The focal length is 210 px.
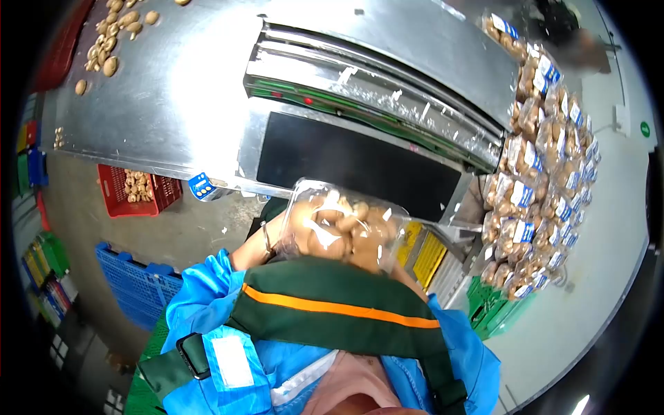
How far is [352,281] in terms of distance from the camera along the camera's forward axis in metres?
0.224

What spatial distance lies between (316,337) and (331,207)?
17.2 centimetres

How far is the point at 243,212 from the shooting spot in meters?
1.354

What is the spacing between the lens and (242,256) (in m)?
0.322

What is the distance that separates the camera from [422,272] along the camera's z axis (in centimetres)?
156.5

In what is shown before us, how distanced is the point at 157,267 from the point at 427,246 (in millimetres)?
2367

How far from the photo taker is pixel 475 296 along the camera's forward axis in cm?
104.3

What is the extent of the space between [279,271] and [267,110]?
24.7cm

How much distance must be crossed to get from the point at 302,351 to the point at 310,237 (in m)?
0.154

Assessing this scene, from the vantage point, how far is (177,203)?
1.205 m

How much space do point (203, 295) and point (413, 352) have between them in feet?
0.938

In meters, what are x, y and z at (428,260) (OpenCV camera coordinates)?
(0.699, 0.466, 1.522)

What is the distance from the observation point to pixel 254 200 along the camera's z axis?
1.309 metres

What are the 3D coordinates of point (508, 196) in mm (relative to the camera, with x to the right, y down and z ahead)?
(473, -14, 457)

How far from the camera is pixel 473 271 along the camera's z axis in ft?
2.396

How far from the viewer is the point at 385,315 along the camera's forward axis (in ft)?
0.628

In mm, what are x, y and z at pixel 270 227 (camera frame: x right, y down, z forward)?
(-118, 46, 352)

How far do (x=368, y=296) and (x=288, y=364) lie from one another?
11.1 centimetres
